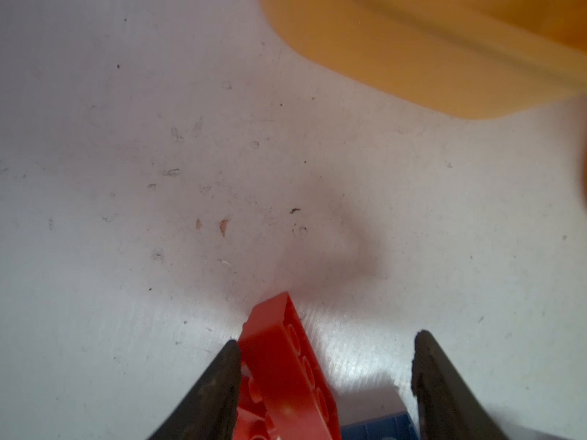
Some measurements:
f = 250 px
point (443, 271) depth (from camera): 12.0 centimetres
the tilted red brick near (287, 366) depth (from camera): 9.9 centimetres
point (206, 158) depth (from camera): 12.2 centimetres
point (131, 96) depth (from camera): 12.1 centimetres
